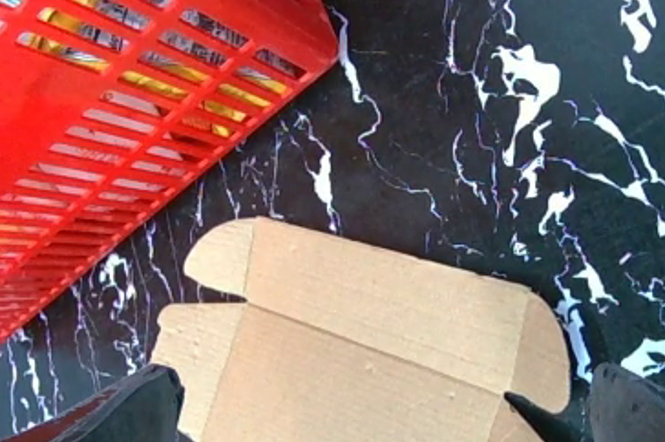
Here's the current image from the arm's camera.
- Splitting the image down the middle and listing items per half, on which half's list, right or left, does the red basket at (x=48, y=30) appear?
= left
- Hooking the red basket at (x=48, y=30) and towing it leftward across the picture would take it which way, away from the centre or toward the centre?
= away from the centre
